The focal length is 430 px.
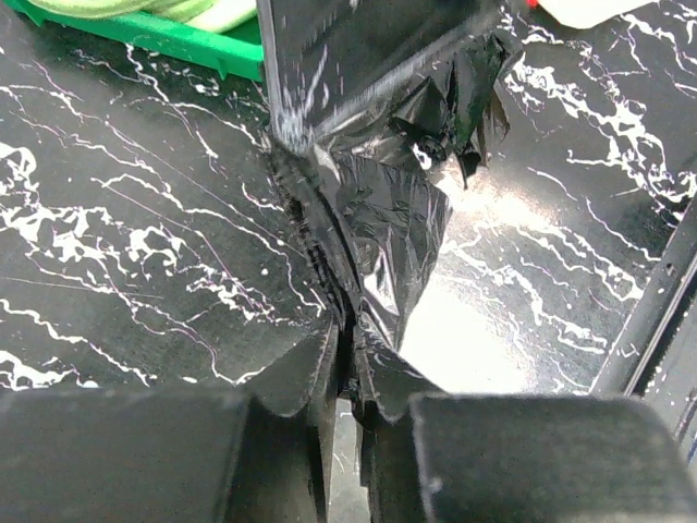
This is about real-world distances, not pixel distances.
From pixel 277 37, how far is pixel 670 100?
439 millimetres

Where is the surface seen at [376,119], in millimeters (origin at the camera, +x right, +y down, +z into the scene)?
(23, -126, 366)

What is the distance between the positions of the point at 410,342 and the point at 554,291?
137 millimetres

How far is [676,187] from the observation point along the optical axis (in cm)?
39.1

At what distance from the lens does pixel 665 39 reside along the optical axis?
402 mm

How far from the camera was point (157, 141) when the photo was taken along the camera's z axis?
1.135ft

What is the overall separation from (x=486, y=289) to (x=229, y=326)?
0.709 ft

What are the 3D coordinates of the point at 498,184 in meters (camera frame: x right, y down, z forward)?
(0.130, -0.071, 0.372)

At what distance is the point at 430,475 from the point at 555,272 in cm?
38.3

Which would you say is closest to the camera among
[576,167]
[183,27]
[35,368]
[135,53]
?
[183,27]

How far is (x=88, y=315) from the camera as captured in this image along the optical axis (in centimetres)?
32.9

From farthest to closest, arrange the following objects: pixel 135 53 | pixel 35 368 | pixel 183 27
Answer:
pixel 135 53
pixel 35 368
pixel 183 27

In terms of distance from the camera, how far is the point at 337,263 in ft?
0.434

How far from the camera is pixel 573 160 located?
38.2cm

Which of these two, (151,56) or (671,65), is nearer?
(151,56)

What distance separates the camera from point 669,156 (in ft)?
1.288

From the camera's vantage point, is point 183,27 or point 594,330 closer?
point 183,27

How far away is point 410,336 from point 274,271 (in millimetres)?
123

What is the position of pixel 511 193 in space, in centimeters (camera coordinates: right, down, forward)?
(14.2, -6.4, 37.3)

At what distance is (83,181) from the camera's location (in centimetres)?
33.7

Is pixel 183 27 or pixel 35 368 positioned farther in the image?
pixel 35 368

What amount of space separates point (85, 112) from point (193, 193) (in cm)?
11.0

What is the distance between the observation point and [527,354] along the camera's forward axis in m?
0.362
